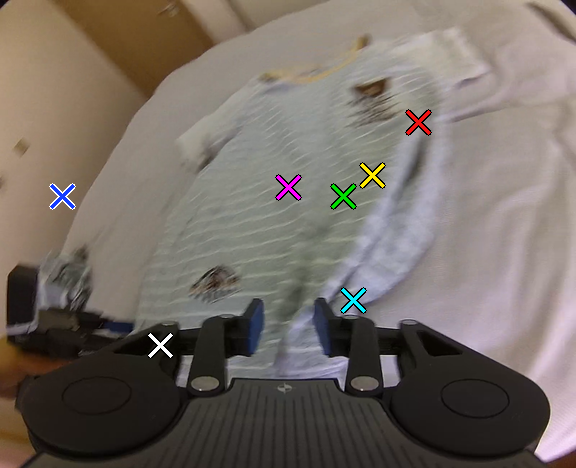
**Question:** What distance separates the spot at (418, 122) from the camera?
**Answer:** 27.8 centimetres

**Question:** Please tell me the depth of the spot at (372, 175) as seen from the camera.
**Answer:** 26.6 centimetres

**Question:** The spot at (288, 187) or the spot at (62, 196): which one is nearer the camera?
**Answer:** The spot at (288, 187)

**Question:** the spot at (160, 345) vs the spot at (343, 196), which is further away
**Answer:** The spot at (343, 196)

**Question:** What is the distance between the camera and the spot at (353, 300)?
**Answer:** 20.3 centimetres

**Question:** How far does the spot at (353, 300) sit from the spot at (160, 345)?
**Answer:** 16.0 centimetres

